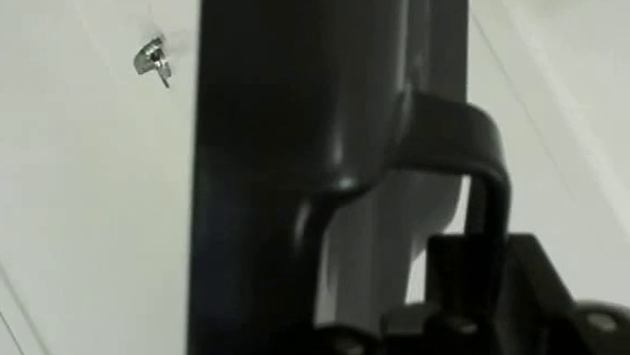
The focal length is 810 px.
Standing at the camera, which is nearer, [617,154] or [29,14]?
[617,154]

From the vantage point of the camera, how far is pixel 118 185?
7.421 ft

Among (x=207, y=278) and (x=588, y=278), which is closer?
(x=207, y=278)

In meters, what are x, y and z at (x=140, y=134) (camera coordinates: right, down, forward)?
(-0.489, -0.120, 2.298)

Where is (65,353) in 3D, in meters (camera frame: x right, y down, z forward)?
(-0.662, 0.469, 2.163)

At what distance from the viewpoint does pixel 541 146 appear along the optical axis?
0.78 meters

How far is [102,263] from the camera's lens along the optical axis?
2.22 meters

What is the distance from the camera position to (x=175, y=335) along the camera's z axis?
2.22 meters

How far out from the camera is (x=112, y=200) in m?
2.25

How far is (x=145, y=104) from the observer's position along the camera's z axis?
2.12 m

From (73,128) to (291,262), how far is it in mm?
2240

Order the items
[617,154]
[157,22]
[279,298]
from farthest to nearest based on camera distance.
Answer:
[157,22] > [617,154] > [279,298]

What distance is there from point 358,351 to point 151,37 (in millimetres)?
1759

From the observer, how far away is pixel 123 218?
225.0 centimetres

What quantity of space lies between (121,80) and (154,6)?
616 millimetres

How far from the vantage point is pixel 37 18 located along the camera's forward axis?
229.2cm

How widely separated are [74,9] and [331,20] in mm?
2330

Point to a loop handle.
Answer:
(453, 134)
